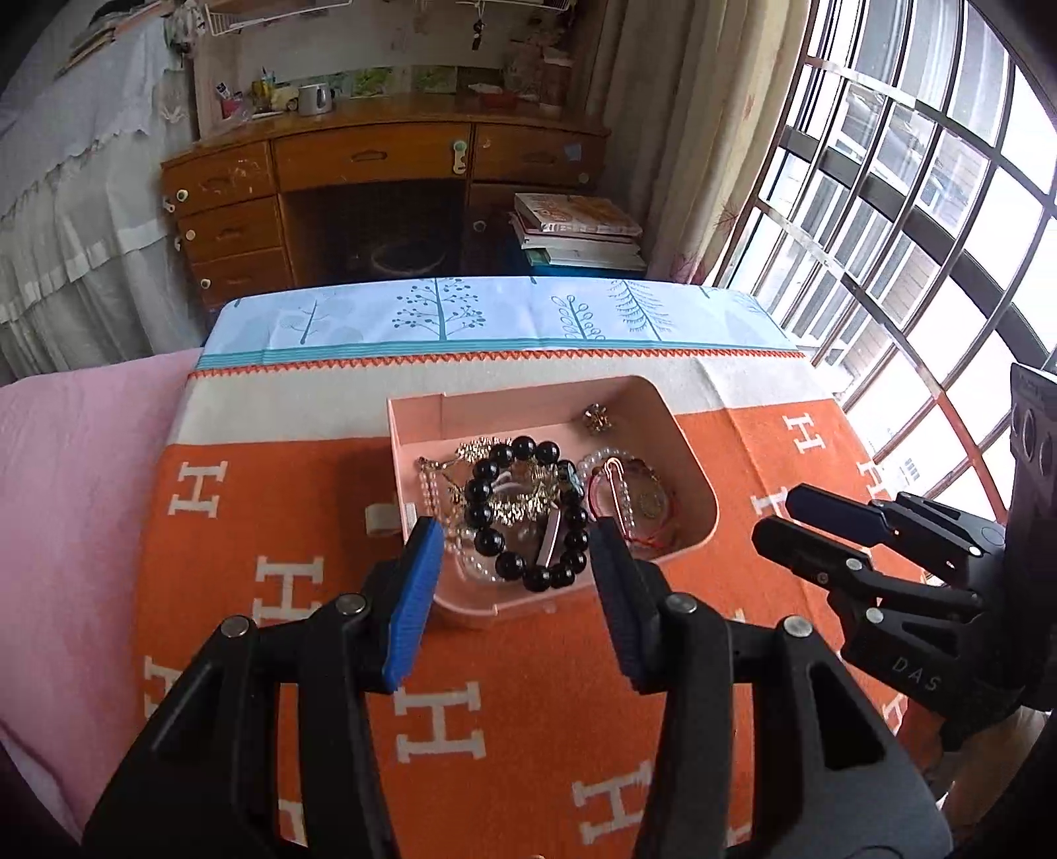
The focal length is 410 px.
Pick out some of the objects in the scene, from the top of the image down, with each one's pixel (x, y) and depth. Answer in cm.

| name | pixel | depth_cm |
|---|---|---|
| metal mug | [313, 99] | 71.2 |
| wooden desk | [243, 205] | 77.0 |
| stack of books | [559, 230] | 76.1 |
| pink plastic tray | [432, 426] | 25.9 |
| black bead bracelet | [510, 566] | 19.0 |

